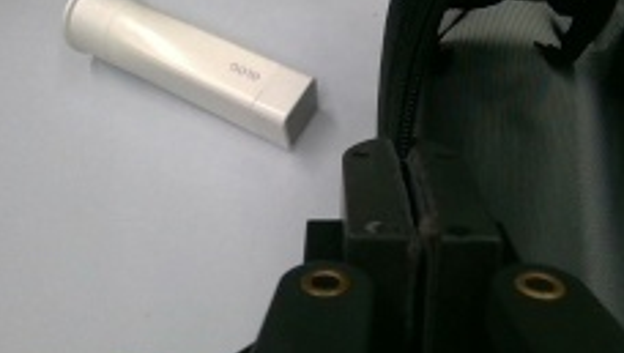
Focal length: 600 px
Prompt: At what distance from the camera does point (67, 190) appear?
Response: 19.7 cm

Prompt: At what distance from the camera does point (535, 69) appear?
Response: 19.7 cm

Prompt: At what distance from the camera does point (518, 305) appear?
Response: 6.5 cm

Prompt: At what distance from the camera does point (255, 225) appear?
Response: 18.5 cm

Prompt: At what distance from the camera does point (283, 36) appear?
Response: 21.7 cm

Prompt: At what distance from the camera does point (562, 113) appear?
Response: 18.8 cm

